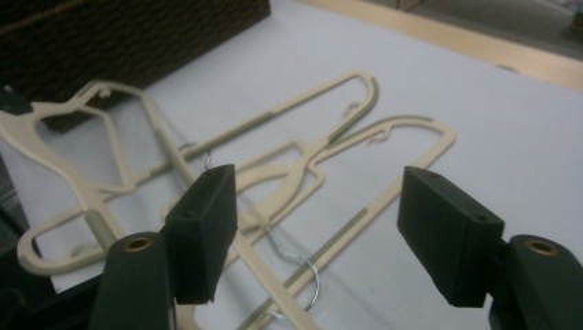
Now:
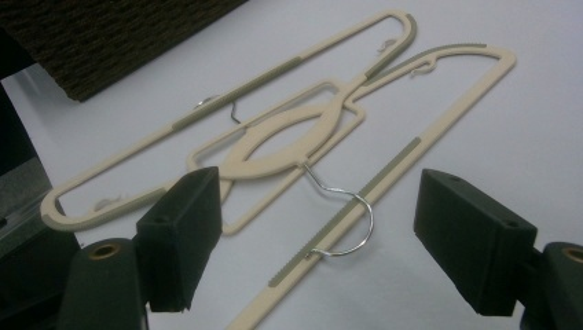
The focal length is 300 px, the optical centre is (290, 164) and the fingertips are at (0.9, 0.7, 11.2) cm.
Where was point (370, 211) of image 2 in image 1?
[317, 277]
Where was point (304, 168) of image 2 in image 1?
[265, 230]
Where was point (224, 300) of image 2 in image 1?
out of view
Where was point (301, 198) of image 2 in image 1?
[261, 259]
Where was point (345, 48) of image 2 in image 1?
[314, 107]
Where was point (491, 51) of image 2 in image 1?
[437, 126]
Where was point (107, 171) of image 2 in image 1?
[85, 214]
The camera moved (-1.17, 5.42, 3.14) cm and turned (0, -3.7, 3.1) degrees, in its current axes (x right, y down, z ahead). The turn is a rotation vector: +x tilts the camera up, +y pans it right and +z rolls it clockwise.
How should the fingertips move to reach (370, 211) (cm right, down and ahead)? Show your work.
Same point in image 1: (317, 277)
Lens distortion: small
With the camera's turn undone = (317, 277) rotated by (0, 3.7, -3.1) degrees = (343, 276)
Shift in y = 276 - 211 = 65 px
Pixels from centre = 276 - 164 = 112 px
Depth = (focal length × move down - pixels from centre × move ahead) / shift = (300 × 5.42 - 112 × 3.14) / 65 = (1626 - 351.68) / 65 = 1274.32 / 65 = 19.6 cm
Right of the camera = (x - centre x) × depth / focal length = (370 - 290) × 19.6 / 300 = 5.2 cm
Down from the camera = (y - centre y) × depth / focal length = (211 - 164) × 19.6 / 300 = 3.1 cm
From the fingertips = (right, down, depth) - fingertips = (5.2, 3.1, 19.6) - (0.9, 0.7, 11.2) = (4.3, 2.4, 8.4) cm
Between the fingers? no
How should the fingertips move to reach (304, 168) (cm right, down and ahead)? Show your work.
Same point in image 1: (265, 230)
Lens distortion: small
With the camera's turn undone = (265, 230) rotated by (0, 3.7, -3.1) degrees = (288, 231)
Shift in y = 231 - 168 = 63 px
Pixels from centre = 231 - 164 = 67 px
Depth = (focal length × move down - pixels from centre × move ahead) / shift = (300 × 5.42 - 67 × 3.14) / 63 = (1626 - 210.38) / 63 = 1415.62 / 63 = 22.5 cm
Right of the camera = (x - centre x) × depth / focal length = (304 - 290) × 22.5 / 300 = 1.1 cm
Down from the camera = (y - centre y) × depth / focal length = (168 - 164) × 22.5 / 300 = 0.3 cm
From the fingertips = (right, down, depth) - fingertips = (1.1, 0.3, 22.5) - (0.9, 0.7, 11.2) = (0.2, -0.4, 11.3) cm
Between the fingers? no
